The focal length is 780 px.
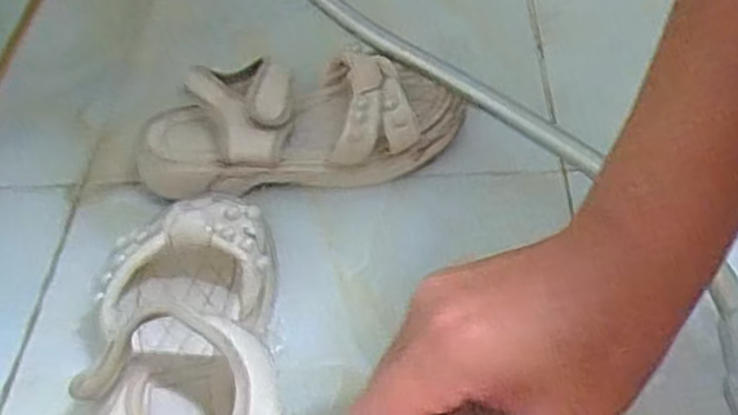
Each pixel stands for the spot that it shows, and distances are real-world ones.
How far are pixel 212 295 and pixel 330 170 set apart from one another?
0.11 meters

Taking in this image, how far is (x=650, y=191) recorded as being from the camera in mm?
248

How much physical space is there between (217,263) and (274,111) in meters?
0.10

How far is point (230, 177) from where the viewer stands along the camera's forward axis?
0.47 m

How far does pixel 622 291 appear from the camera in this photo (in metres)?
0.24

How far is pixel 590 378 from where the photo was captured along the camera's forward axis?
237mm

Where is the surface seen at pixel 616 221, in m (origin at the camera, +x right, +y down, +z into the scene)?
(0.080, 0.004, 0.252)

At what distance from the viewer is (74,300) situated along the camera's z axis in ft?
1.42

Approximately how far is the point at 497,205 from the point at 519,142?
0.131 ft

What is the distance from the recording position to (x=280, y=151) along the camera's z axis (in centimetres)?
47.0

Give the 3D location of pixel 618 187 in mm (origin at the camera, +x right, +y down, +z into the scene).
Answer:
(83, -7, 260)

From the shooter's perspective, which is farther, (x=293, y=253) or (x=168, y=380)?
(x=293, y=253)

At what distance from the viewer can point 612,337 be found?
0.775ft

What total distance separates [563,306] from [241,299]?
209 mm

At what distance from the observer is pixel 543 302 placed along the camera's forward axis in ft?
0.78

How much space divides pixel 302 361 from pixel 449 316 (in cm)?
17.9

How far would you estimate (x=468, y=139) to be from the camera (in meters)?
0.48

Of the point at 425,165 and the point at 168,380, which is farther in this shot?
the point at 425,165

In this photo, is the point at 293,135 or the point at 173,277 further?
the point at 293,135

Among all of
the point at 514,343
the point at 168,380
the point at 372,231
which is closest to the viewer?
the point at 514,343

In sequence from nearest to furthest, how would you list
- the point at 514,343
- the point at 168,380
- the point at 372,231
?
the point at 514,343, the point at 168,380, the point at 372,231

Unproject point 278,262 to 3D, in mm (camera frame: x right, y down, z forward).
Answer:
(-51, 31, 436)

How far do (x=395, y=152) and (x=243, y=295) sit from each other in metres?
0.14
